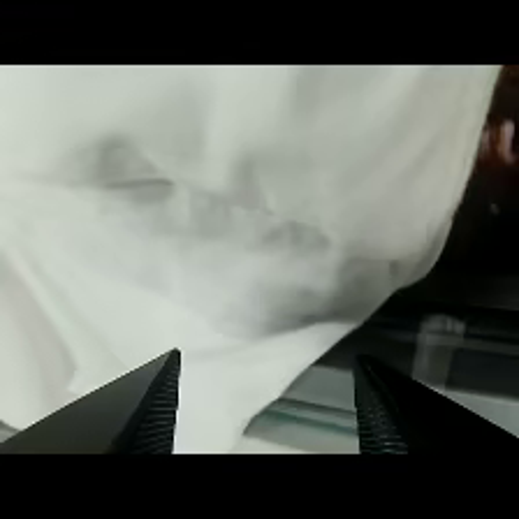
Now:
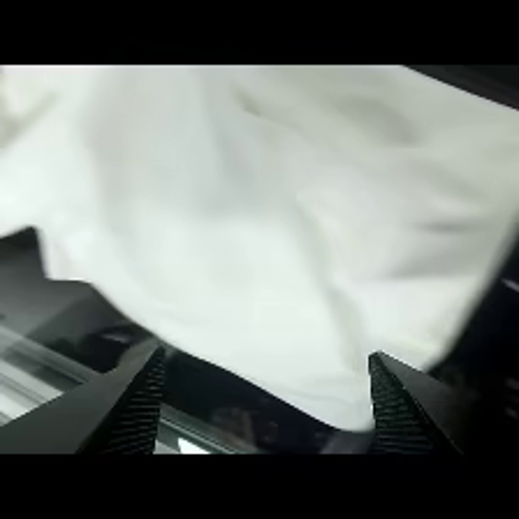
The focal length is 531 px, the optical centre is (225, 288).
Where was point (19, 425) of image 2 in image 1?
on the gripper
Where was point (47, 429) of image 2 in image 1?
on the gripper
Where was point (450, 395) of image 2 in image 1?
on the gripper
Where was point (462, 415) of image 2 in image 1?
on the gripper
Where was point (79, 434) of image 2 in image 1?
on the gripper
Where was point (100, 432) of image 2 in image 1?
on the gripper
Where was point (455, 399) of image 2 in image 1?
on the gripper
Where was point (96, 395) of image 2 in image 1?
on the gripper
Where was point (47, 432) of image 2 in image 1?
on the gripper
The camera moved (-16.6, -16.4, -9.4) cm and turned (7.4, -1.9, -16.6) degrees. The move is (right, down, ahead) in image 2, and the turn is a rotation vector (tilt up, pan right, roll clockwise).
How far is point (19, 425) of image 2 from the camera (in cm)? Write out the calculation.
Same point in image 1: it moves with the camera, so can't triangulate
Depth ≈ 11.2 cm
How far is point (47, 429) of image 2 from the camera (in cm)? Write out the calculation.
Same point in image 1: it moves with the camera, so can't triangulate
Depth ≈ 11.0 cm
